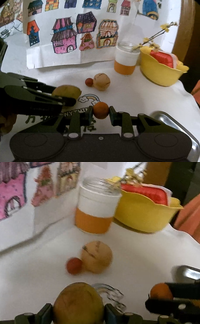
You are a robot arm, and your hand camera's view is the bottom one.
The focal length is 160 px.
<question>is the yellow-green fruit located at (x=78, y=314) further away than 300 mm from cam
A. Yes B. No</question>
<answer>B.</answer>
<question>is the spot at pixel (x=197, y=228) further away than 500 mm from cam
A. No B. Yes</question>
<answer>B.</answer>
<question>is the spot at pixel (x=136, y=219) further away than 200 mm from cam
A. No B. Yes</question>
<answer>B.</answer>
